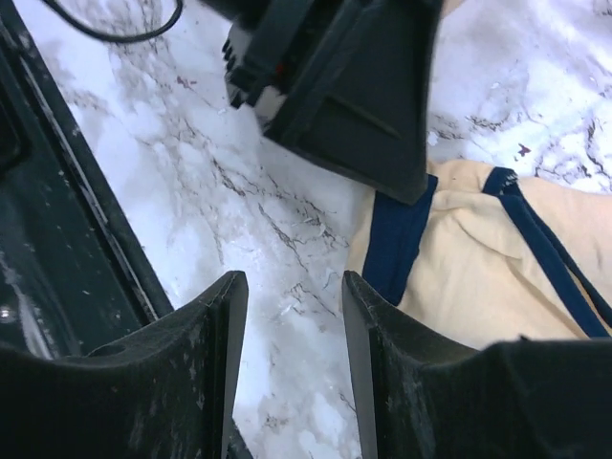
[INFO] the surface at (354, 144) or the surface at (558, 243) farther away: surface at (558, 243)
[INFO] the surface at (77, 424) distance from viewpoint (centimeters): 4.7
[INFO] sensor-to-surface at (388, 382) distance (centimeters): 6.1
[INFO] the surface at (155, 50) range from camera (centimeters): 24.0
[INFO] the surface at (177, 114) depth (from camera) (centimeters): 23.3
